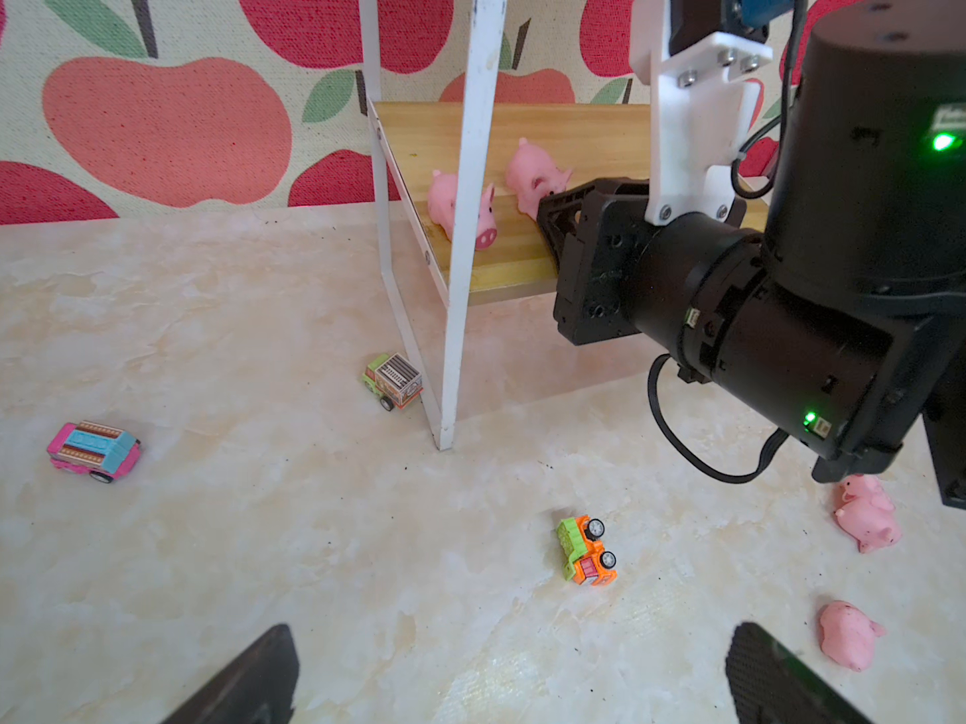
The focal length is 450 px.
How much does the wrist need to advance for the fingertips to be even with the pink truck at 93,451?
(1) 0.342 m
(2) 0.097 m
(3) 0.052 m
(4) 0.182 m
(4) 0.182 m
Is the green-brown truck at 393,380 still farther away than 0.6 m along the line the tool tip is pointing?
(1) No
(2) Yes
(1) No
is the gripper right of the orange-green truck at 588,551
(1) No
(2) Yes
(1) No
Does the pink truck at 93,451 sit on the left-hand side of the gripper in this picture?
(1) Yes
(2) No
(1) Yes
Measured only along the gripper's pointing direction, how far away from the fingertips is the orange-green truck at 588,551?
(1) 0.085 m
(2) 0.178 m
(3) 0.041 m
(4) 0.371 m
(2) 0.178 m
